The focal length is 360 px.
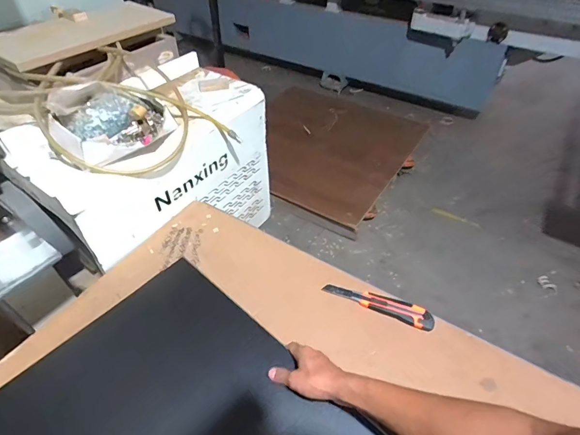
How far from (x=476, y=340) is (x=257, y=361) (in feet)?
1.334

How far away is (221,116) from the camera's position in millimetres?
933

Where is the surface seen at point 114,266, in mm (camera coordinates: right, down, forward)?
(-393, 110, 816)

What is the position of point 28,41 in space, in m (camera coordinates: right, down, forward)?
(-0.744, -0.500, 1.037)

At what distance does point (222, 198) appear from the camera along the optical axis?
1.061 metres

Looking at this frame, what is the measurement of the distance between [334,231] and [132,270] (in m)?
1.293

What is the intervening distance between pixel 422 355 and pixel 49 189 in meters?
0.772

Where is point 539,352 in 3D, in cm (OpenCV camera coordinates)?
(110.7, 59.8, 161.3)

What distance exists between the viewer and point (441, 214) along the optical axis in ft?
7.110

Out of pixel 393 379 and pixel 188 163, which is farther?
pixel 188 163

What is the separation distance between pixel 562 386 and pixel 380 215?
1572 millimetres

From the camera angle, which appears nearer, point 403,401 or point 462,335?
point 403,401

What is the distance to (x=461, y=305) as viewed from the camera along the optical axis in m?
1.763

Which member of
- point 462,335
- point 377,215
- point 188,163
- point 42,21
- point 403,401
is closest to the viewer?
point 403,401

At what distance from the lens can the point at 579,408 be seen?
1.873ft

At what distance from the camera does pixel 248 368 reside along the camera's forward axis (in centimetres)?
60.7

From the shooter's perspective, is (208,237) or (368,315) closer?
(368,315)

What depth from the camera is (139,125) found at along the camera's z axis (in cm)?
81.7

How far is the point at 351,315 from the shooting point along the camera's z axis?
0.723 metres

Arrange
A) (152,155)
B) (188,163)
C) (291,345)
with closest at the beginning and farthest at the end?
(291,345) < (152,155) < (188,163)

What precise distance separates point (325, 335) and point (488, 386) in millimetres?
289

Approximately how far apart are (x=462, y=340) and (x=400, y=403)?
29.1 cm

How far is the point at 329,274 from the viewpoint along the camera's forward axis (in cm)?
77.8
